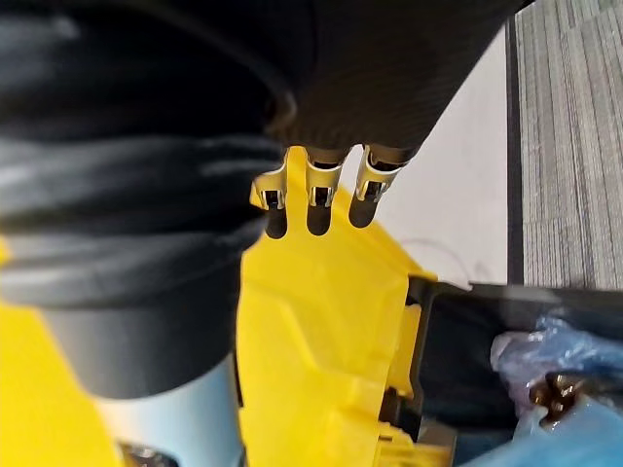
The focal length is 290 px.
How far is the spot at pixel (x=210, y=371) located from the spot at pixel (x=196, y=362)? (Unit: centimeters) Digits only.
0.4
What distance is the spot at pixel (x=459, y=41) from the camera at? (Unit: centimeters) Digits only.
5.9
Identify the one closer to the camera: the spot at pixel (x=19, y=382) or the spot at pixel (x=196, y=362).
spot at pixel (x=196, y=362)
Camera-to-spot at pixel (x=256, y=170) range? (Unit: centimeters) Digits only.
6.1
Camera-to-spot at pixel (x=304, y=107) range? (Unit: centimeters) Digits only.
7.1
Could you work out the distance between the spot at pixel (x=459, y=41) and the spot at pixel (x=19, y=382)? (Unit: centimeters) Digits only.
23.4
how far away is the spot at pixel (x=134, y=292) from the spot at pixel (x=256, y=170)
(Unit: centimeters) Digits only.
3.2
